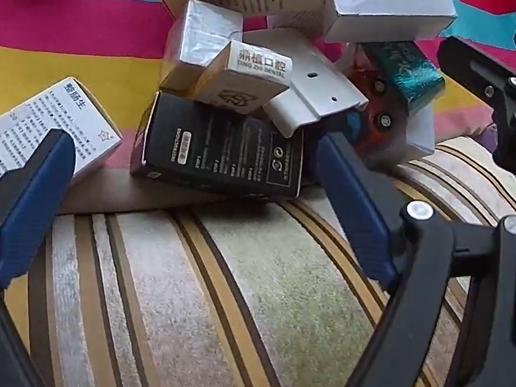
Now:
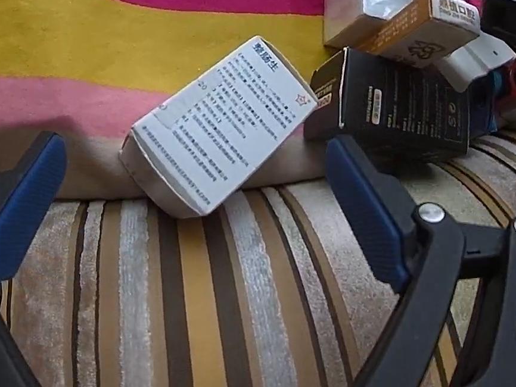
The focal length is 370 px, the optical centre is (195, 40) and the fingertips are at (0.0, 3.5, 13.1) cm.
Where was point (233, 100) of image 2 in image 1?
[39, 131]
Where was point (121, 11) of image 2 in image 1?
out of view
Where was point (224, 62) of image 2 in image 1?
[36, 98]
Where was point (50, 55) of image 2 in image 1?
out of view
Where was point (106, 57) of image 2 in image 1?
out of view
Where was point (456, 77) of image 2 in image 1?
[282, 123]
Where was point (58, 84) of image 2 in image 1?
out of view
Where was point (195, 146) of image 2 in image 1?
[1, 165]
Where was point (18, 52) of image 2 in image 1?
out of view
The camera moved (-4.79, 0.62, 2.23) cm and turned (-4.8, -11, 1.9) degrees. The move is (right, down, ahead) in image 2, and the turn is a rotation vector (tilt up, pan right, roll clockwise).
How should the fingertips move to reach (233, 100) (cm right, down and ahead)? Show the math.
Same point in image 1: (39, 131)
Lens distortion: too large to triangulate
Estimated depth: about 12.6 cm
Right of the camera = (x - centre x) * depth / focal length = (233 - 195) * 12.6 / 370 = 1.3 cm
Down from the camera = (y - centre y) * depth / focal length = (100 - 40) * 12.6 / 370 = 2.0 cm
From the fingertips = (right, down, depth) - fingertips = (1.3, 2.0, 12.6) - (0.0, 3.5, 13.1) = (1.3, -1.5, -0.5) cm
Between the fingers? maybe
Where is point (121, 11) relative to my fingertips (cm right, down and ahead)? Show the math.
Same point in image 1: out of view, so can't triangulate
Estimated depth: about 16.8 cm
Right of the camera = (x - centre x) * depth / focal length = (121 - 195) * 16.8 / 370 = -3.4 cm
Down from the camera = (y - centre y) * depth / focal length = (11 - 40) * 16.8 / 370 = -1.3 cm
From the fingertips = (right, down, depth) - fingertips = (-3.4, -1.3, 16.8) - (0.0, 3.5, 13.1) = (-3.4, -4.8, 3.7) cm
Between the fingers? no
